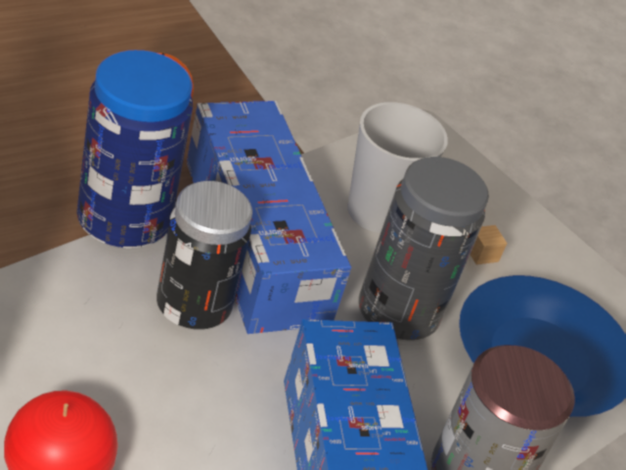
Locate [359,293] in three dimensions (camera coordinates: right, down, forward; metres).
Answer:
(0.039, 0.049, 1.024)

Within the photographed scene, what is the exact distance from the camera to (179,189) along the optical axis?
106.9 cm

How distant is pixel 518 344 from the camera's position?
1.015m

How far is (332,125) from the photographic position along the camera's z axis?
2320mm

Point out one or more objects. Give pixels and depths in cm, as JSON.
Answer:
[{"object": "cup", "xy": [383, 166], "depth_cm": 102.3}, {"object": "cube", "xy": [488, 246], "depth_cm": 106.7}]

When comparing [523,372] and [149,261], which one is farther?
[149,261]

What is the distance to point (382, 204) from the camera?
3.460 feet

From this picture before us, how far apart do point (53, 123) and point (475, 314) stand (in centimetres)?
41.3

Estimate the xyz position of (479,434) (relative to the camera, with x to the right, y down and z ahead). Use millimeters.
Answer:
(114, 137, 836)

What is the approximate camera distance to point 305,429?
862 mm

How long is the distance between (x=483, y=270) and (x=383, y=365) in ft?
0.774

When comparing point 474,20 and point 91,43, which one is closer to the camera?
point 91,43

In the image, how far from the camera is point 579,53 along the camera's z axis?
8.845 ft

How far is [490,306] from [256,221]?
0.218 metres

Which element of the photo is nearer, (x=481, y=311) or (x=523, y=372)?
(x=523, y=372)

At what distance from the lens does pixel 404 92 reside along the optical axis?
2448 millimetres

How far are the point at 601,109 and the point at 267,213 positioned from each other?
1731 mm

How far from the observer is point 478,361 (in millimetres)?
845
